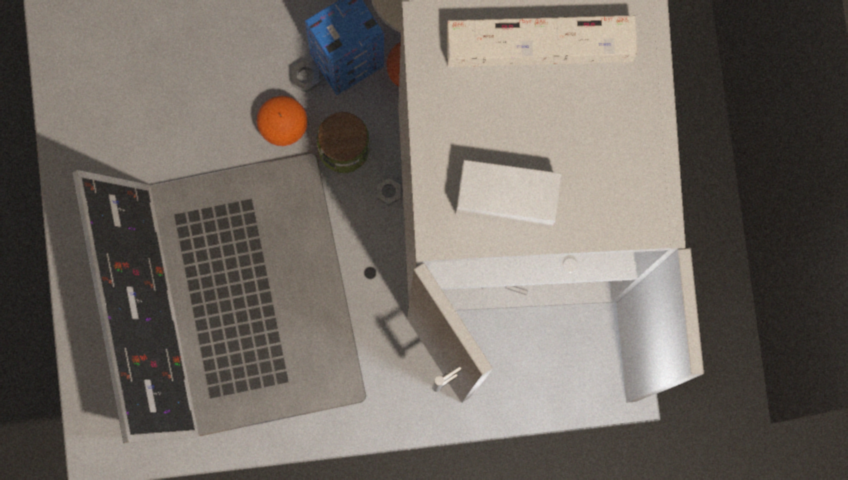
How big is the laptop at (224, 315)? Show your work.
True size: about 35.7 cm
Edge pixels: (198, 175), (246, 426)
Size in pixels = sqrt((246 - 198)^2 + (426 - 175)^2) = 256 px
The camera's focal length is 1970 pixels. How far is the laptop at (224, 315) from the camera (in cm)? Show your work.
Depth = focal length * true size / size in pixels = 1970 * 35.7 / 256 = 274.7 cm
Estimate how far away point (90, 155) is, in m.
2.79
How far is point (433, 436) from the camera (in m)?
2.74
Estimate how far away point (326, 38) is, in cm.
261.2
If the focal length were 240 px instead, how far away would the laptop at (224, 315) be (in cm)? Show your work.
Depth = focal length * true size / size in pixels = 240 * 35.7 / 256 = 33.5 cm
